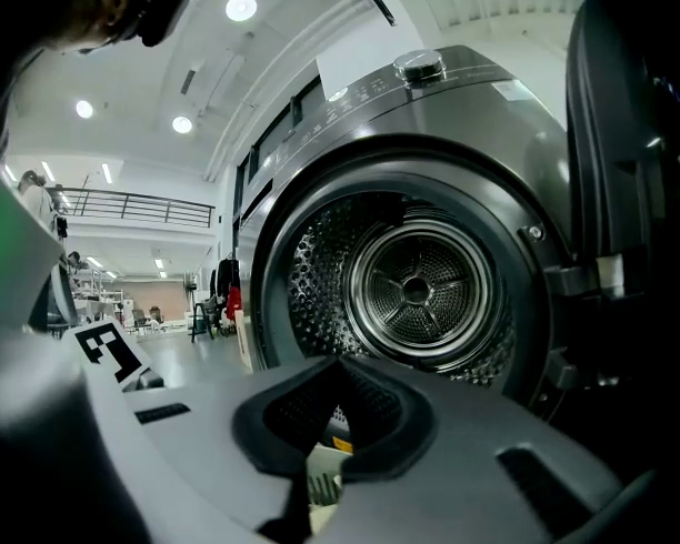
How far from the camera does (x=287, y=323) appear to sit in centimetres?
35.9

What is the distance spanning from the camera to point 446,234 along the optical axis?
1.645 feet

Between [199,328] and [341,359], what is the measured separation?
13.003ft

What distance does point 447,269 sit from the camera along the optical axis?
1.690ft

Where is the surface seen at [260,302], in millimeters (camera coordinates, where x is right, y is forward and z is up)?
(-165, 326, -64)

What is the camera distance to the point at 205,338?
2.391 meters

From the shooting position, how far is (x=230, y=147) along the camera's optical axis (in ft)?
11.293

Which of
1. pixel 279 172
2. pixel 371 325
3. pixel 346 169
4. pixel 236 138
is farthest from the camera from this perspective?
pixel 236 138

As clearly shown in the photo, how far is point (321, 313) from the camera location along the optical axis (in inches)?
22.52

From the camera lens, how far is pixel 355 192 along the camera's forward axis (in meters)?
0.194

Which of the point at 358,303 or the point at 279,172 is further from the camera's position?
the point at 358,303

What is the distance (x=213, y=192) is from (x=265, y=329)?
20.027 feet

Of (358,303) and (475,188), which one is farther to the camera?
(358,303)

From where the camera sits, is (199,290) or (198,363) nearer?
(198,363)

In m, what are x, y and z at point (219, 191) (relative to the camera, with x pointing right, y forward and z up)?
(-3.613, 4.097, 2.426)

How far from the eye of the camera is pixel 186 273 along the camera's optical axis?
3.585 meters

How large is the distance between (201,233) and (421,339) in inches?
217.35

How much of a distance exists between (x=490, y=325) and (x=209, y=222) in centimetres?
590.8

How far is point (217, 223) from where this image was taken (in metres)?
3.891

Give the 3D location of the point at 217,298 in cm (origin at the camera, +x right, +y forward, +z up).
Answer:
(-222.8, 262.2, -47.6)

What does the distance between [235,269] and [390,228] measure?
3087 mm

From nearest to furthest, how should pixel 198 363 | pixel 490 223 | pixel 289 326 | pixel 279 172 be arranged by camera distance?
1. pixel 490 223
2. pixel 279 172
3. pixel 289 326
4. pixel 198 363

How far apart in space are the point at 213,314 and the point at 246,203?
3.296 meters
